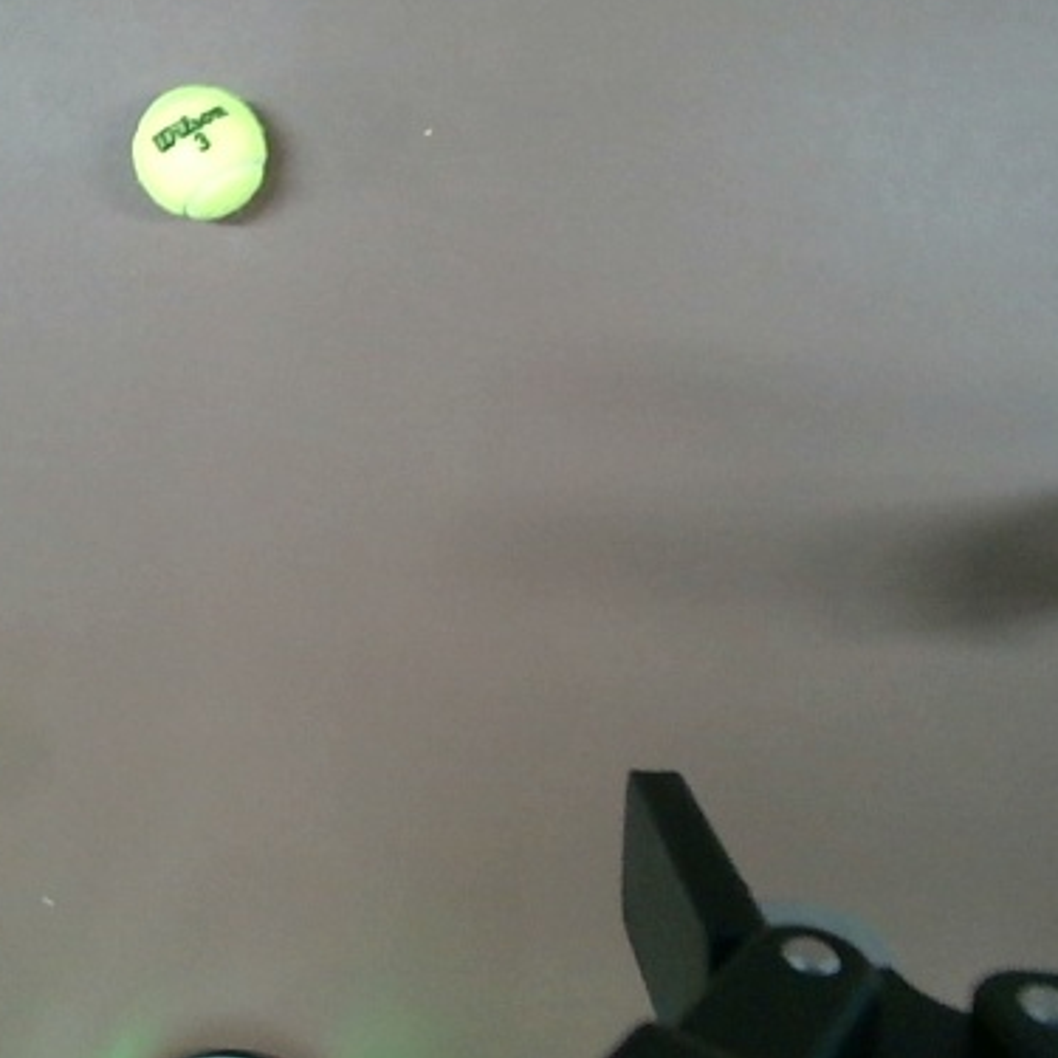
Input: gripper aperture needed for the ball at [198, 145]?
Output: Roughly 6.7 cm
